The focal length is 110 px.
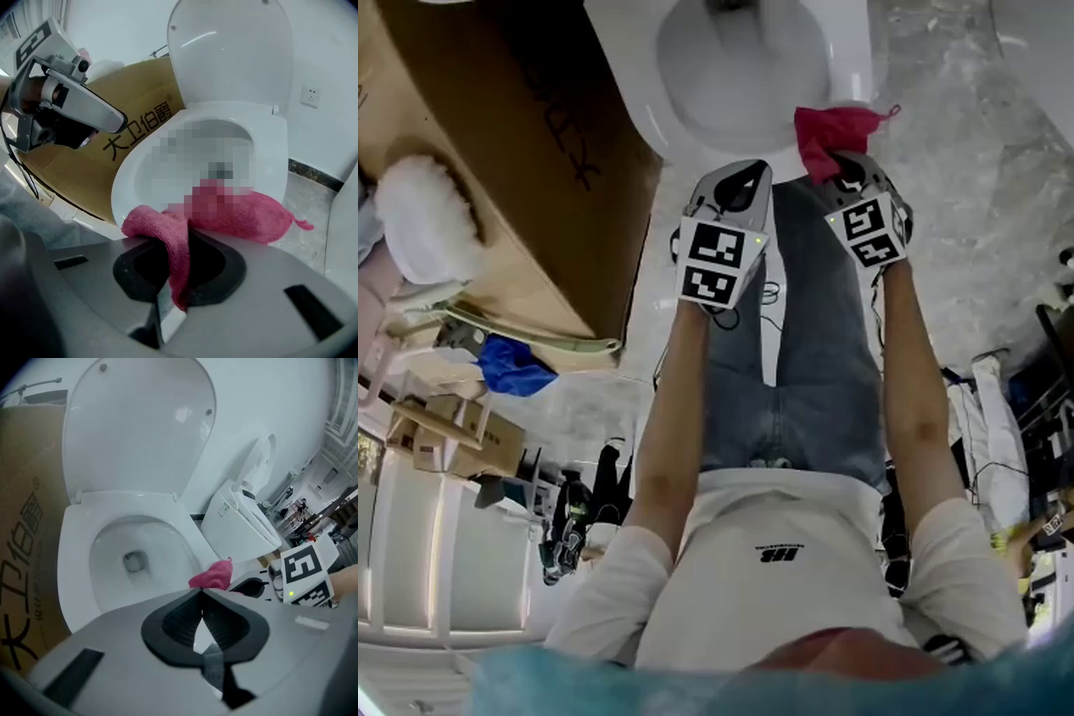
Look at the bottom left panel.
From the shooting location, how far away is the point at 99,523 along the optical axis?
8.88 inches

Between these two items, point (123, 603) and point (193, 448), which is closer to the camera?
point (193, 448)

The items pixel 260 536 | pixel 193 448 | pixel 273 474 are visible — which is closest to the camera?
pixel 193 448

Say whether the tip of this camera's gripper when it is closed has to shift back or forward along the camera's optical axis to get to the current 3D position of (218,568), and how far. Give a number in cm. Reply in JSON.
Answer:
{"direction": "forward", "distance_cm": 12.7}

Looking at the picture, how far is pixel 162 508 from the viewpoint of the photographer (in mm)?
338

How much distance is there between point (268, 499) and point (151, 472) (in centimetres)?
234.2

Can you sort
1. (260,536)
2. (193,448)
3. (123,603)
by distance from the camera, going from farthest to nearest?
(260,536)
(123,603)
(193,448)

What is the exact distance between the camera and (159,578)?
401 mm

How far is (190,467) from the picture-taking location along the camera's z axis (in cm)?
31.8

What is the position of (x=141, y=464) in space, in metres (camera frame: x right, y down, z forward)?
(-0.109, -0.198, 0.255)

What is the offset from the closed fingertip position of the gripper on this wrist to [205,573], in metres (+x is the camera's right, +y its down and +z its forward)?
(0.030, 0.030, 0.115)

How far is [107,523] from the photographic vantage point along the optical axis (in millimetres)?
241

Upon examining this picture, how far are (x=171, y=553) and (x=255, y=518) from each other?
0.603m

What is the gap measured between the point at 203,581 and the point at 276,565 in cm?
14.8

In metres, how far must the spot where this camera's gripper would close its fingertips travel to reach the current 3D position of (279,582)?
0.132

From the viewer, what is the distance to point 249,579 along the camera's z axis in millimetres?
176

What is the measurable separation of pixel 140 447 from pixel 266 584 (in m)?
0.416

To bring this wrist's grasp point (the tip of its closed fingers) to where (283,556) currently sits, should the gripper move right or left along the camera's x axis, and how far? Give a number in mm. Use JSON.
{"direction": "right", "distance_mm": 145}

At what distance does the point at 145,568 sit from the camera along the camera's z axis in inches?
17.64

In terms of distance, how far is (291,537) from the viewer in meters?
2.923

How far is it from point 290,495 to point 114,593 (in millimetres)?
2892

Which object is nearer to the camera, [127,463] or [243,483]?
[127,463]

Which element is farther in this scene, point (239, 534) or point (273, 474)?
point (273, 474)

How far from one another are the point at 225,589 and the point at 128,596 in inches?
12.44

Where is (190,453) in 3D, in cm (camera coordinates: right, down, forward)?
(2.7, -25.8, 27.8)

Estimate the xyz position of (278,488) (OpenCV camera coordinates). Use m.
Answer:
(1.916, -0.984, 1.402)

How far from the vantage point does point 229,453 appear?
1.860 feet
